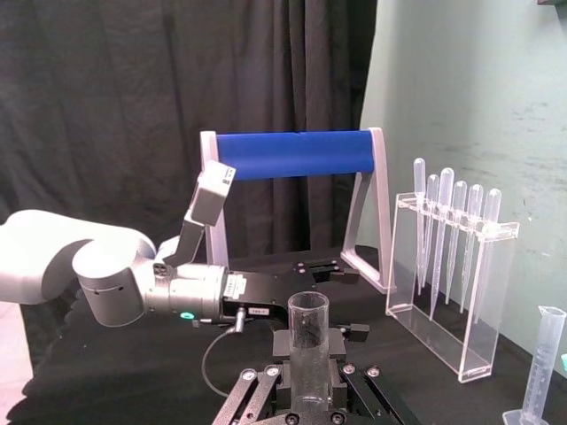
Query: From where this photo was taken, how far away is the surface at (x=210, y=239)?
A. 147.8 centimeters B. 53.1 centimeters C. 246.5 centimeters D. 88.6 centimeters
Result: B.
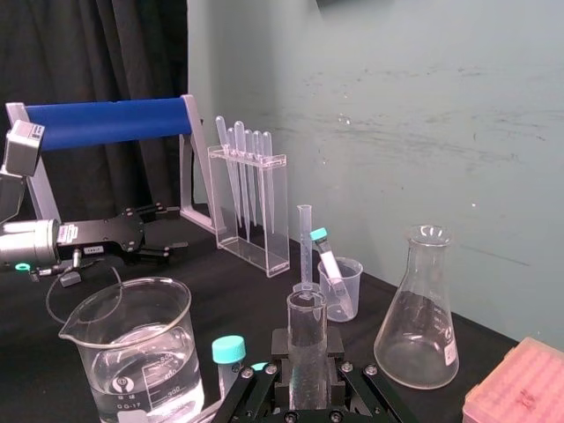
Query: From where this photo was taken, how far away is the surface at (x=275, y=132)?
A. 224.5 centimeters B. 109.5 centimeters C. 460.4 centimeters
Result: B.
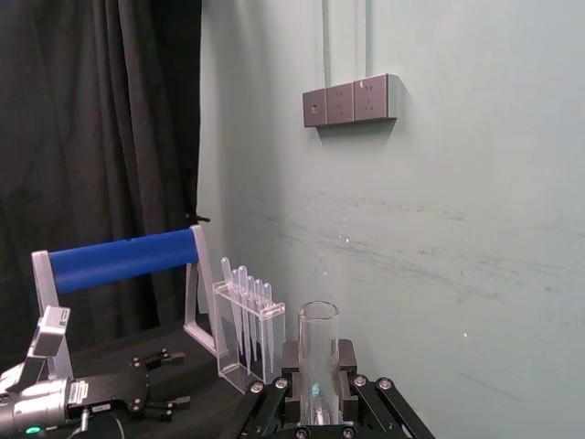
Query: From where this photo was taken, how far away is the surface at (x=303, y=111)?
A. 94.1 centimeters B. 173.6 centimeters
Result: A.
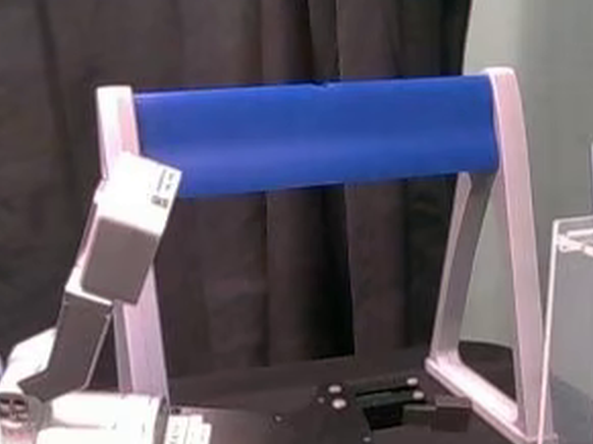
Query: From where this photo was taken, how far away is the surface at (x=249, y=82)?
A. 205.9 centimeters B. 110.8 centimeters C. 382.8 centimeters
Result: B.
